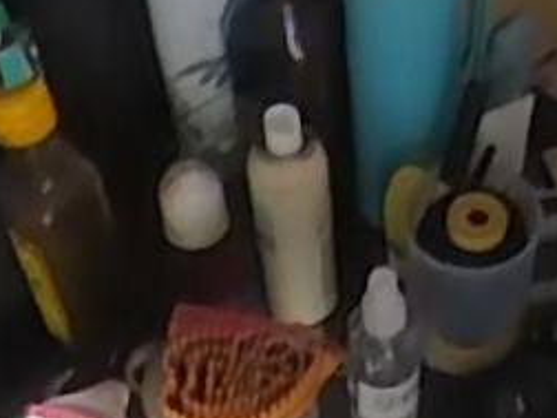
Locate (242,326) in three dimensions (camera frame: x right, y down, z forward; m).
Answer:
(-0.018, 0.059, 0.663)

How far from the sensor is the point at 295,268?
2.519 ft

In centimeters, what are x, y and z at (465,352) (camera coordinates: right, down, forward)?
(11.4, 8.8, 79.0)

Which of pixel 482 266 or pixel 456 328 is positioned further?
pixel 456 328

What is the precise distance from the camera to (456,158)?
28.55 inches

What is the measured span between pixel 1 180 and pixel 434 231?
0.225 metres

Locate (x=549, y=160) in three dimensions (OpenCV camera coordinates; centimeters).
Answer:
(18.7, -3.4, 89.2)

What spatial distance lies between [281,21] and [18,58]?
16.9cm

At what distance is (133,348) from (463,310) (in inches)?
7.89

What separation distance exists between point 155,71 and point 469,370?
0.266 meters

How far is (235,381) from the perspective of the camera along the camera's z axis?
2.089ft

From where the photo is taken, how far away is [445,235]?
0.708 m

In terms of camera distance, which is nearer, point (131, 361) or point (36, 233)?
point (36, 233)

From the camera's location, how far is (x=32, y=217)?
68.5 cm

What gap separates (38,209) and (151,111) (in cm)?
16.0

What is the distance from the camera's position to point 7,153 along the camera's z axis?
0.659 meters

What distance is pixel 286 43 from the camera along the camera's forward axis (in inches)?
29.54

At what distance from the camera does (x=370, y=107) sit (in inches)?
31.77

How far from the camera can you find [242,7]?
0.746 m

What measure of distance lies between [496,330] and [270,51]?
0.216 m

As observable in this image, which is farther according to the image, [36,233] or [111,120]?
[111,120]
